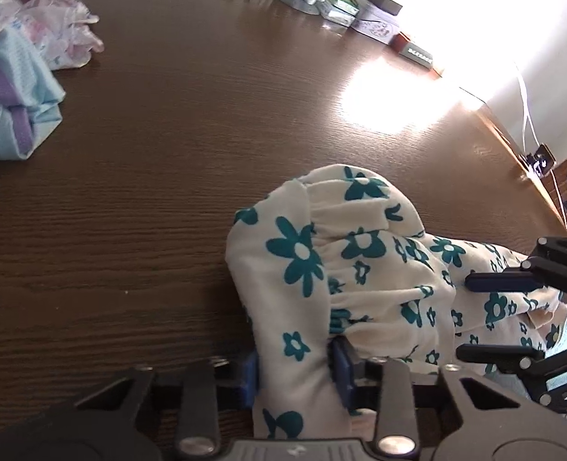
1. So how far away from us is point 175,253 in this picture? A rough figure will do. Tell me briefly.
Along the camera's viewing axis, point 175,253 is 18 cm out.
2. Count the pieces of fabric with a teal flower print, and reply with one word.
One
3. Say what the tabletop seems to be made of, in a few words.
Dark brown wood
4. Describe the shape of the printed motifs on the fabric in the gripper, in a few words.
Flowers with rounded petals
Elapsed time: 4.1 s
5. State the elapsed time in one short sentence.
The elapsed time is 4.1 s.
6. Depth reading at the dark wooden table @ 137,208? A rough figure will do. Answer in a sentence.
The picture puts the dark wooden table @ 137,208 at a depth of 19 cm.
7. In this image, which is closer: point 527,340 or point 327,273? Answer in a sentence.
In this photo, of point 527,340 and point 327,273, the one closer to the camera is point 327,273.
